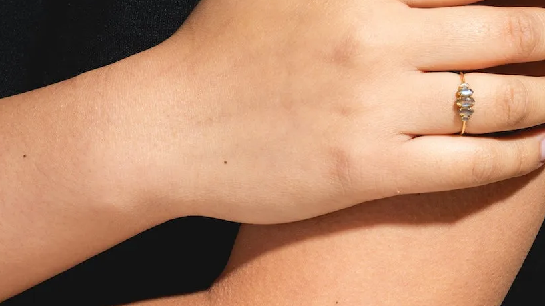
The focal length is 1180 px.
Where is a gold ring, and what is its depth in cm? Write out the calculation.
Position in the image: (464, 101)
Opposite edges: (461, 71), (464, 133)
Apparent size = sqrt((464 - 461)^2 + (133 - 71)^2) = 62 px
True size: about 2.0 cm
Distance from the camera = focal length * true size / apparent size = 1180 * 2.0 / 62 = 38.1 cm
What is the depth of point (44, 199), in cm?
41.3
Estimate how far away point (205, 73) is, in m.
0.40
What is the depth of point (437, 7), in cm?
38.6
